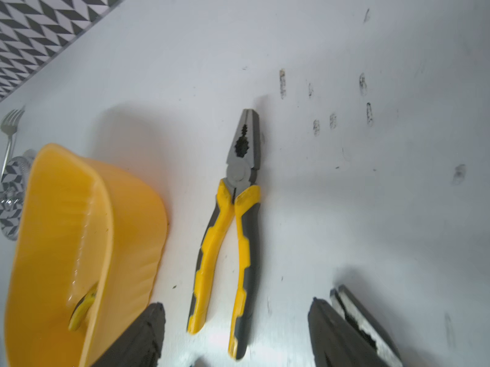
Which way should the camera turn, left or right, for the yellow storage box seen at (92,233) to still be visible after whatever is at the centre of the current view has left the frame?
Left
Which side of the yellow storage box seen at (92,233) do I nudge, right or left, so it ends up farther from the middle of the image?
Right
